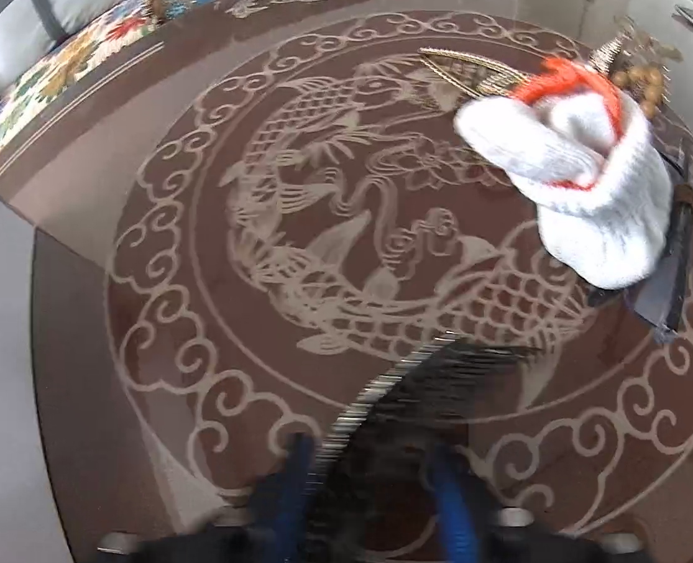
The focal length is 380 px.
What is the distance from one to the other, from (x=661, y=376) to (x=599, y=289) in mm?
46

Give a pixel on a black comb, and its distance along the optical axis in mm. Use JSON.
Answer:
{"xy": [406, 406], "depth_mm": 126}

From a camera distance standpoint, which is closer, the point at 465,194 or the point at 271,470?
the point at 271,470

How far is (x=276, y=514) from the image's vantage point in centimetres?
7.2

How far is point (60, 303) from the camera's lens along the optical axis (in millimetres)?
177

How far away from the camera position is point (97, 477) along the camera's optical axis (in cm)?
13.2

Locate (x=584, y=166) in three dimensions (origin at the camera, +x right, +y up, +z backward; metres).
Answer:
(0.065, 0.035, -0.089)

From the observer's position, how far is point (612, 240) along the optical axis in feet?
0.361

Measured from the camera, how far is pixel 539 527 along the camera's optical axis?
6.4 cm

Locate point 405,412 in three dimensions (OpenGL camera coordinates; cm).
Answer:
(2.0, -4.5, -12.6)

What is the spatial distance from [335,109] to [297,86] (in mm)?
38

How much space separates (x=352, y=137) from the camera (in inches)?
7.24

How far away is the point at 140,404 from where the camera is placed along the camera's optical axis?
0.471 feet

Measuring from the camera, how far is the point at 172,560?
2.23 inches

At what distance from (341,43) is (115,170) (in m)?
0.170

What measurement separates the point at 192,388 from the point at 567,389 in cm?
14.6

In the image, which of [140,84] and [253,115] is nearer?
[253,115]

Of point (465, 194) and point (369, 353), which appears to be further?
point (465, 194)
